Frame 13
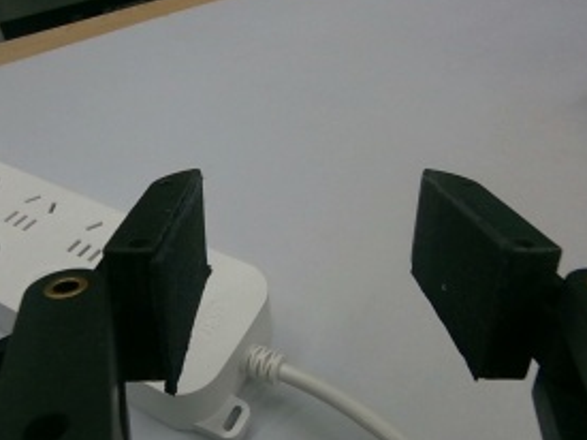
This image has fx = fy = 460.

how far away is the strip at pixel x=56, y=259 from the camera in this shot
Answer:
20.4 centimeters
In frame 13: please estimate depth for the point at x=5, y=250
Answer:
20.7 centimeters
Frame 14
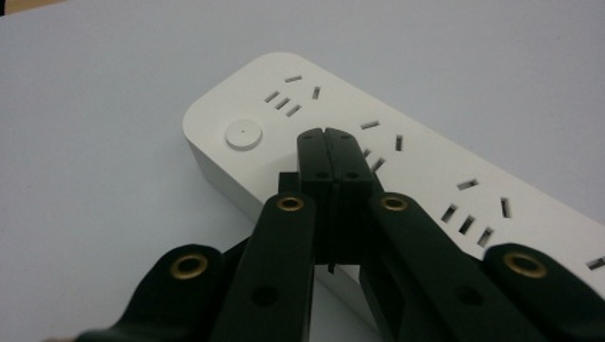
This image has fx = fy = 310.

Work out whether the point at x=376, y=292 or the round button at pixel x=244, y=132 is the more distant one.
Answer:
the round button at pixel x=244, y=132
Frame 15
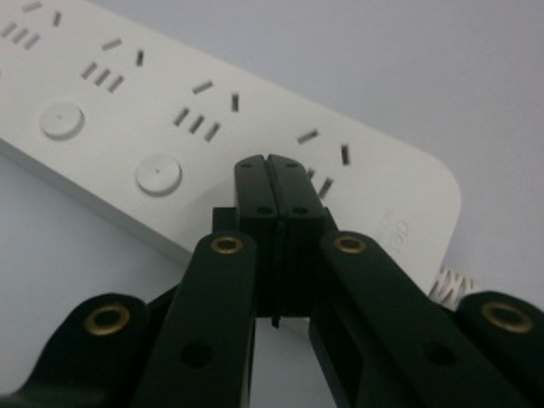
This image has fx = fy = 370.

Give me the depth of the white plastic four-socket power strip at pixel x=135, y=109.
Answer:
12.5 centimeters
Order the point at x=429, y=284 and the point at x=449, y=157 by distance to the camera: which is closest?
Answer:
the point at x=429, y=284
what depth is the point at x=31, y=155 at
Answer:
11.7 centimeters
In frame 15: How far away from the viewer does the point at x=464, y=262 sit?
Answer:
14.3 centimeters
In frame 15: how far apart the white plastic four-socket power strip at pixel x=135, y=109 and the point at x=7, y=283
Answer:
8.2 centimeters
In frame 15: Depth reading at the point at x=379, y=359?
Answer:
5.6 centimeters
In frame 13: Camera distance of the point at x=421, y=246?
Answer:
11.2 centimeters
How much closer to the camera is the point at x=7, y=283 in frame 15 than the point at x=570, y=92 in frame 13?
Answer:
26.5 centimeters
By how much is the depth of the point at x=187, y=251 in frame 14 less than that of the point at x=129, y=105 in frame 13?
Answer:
29.1 centimeters
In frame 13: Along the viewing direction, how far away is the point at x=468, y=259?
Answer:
8.9 centimeters
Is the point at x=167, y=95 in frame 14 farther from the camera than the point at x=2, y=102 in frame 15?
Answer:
yes
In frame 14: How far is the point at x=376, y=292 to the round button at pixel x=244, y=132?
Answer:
7.6 centimeters
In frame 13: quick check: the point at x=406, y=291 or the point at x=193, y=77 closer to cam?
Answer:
the point at x=406, y=291
